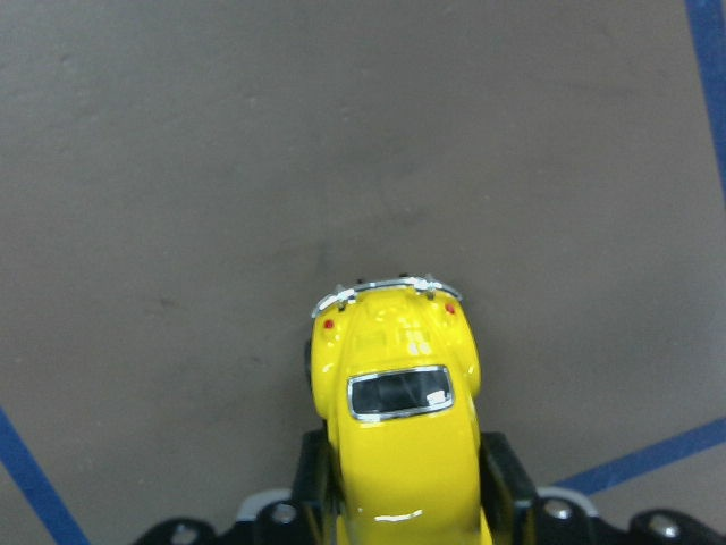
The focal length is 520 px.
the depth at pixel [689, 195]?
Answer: 157 millimeters
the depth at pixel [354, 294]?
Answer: 150 millimeters
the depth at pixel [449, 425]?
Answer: 127 millimeters
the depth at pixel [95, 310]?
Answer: 154 millimeters
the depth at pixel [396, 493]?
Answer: 125 millimeters
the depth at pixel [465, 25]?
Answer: 141 millimeters
